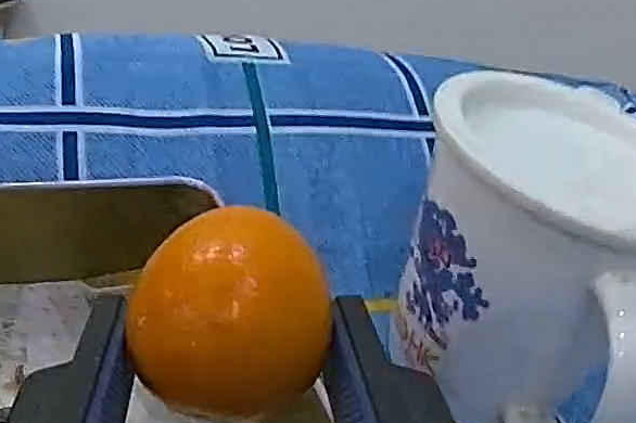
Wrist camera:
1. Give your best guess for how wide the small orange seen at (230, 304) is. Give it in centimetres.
I'd say 3.4 centimetres.
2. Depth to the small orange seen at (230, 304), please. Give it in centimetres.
About 10.1 centimetres from the camera.
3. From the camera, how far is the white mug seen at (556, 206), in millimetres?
The camera is 152 millimetres from the white mug seen at (556, 206).
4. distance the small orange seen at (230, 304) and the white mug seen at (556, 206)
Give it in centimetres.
Around 9.7 centimetres, point to point.
